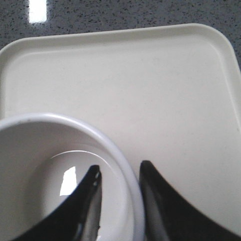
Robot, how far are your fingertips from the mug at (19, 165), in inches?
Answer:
3.0
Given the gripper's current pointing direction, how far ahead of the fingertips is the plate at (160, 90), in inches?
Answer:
4.9
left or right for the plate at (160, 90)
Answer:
right
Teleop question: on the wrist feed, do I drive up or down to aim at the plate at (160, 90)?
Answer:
up
